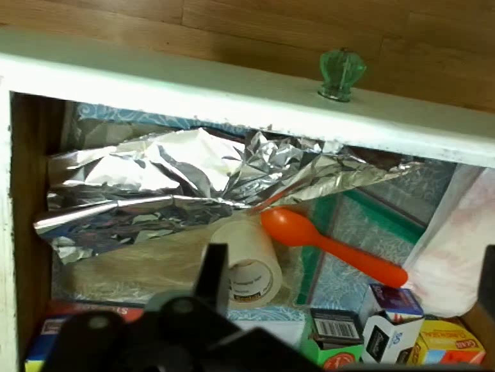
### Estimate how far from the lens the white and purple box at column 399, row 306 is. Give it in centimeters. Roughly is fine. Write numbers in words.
forty-two centimetres

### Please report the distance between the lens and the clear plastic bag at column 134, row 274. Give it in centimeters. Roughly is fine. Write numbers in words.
forty-one centimetres

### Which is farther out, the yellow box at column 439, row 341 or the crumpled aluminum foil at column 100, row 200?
the yellow box

